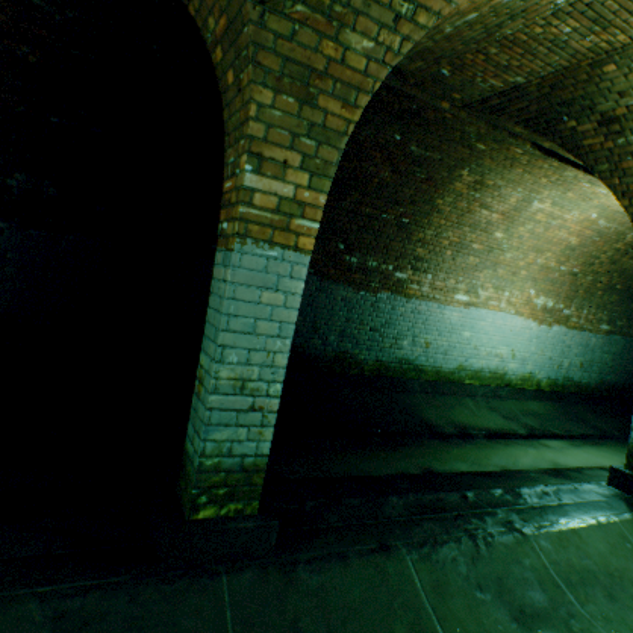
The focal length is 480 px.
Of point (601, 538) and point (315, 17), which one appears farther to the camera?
point (601, 538)

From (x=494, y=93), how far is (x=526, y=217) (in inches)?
173

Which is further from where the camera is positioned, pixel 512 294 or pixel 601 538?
pixel 512 294

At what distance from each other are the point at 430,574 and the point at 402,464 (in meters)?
3.37

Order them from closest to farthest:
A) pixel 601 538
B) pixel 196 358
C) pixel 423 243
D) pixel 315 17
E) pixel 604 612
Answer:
pixel 315 17 → pixel 604 612 → pixel 601 538 → pixel 196 358 → pixel 423 243

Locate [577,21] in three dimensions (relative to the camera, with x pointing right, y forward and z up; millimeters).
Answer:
(2276, 3853, 2572)

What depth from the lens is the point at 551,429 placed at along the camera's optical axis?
971 centimetres

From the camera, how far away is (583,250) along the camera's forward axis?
10.4m

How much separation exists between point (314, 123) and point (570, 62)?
3351 mm

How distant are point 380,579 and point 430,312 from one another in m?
6.94

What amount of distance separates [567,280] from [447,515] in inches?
346

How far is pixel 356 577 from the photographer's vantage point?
3.12m

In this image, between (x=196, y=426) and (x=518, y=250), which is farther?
(x=518, y=250)

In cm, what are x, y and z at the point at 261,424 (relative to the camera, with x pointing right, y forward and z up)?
(-32, 306, -65)

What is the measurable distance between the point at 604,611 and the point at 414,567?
1.55 meters

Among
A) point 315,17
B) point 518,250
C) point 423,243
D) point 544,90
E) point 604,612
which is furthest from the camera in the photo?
point 518,250

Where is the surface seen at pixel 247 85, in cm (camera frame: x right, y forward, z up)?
(-37, 272, 130)

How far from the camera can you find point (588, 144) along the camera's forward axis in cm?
530

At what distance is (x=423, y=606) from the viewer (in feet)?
10.1

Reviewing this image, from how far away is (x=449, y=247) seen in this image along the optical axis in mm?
9366

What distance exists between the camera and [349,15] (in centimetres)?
263

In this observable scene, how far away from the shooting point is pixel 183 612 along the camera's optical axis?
267 centimetres

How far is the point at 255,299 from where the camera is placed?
9.62 ft
